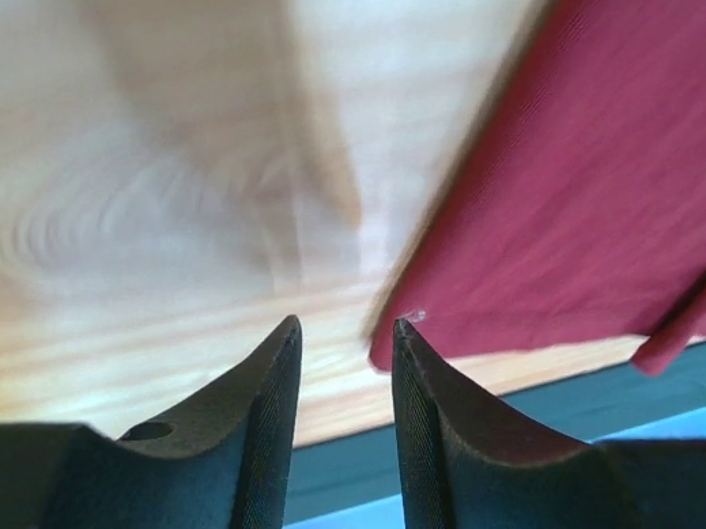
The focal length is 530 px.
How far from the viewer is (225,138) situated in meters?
0.112

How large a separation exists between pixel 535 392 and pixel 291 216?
0.667 feet

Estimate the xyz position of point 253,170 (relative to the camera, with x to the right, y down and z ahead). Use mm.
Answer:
(-23, -22, 121)

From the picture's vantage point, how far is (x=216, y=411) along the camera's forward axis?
8.3cm

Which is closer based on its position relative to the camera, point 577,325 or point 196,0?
point 196,0

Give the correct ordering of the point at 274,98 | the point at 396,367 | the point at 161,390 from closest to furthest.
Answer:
the point at 274,98 < the point at 396,367 < the point at 161,390

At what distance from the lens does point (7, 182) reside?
0.350 feet

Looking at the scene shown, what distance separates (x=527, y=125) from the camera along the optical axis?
12.9cm

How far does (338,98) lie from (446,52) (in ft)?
0.081

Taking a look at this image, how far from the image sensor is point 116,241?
0.127 metres

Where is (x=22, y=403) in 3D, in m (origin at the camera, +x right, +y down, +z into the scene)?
(-0.107, 0.045, 0.170)

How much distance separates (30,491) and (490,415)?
0.221ft

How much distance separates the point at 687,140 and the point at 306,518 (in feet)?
1.022

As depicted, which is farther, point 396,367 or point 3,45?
point 396,367

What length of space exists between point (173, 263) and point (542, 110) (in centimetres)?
10.0

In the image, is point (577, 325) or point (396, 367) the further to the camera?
point (577, 325)

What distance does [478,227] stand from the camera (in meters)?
0.155

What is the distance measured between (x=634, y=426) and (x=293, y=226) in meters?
0.346

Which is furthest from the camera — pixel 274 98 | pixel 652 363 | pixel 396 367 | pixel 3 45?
pixel 652 363

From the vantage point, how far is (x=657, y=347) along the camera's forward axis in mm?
259

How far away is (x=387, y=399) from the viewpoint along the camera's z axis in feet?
0.800

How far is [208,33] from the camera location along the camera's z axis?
0.094 m

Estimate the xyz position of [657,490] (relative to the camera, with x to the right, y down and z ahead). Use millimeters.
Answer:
(18, 13, 31)
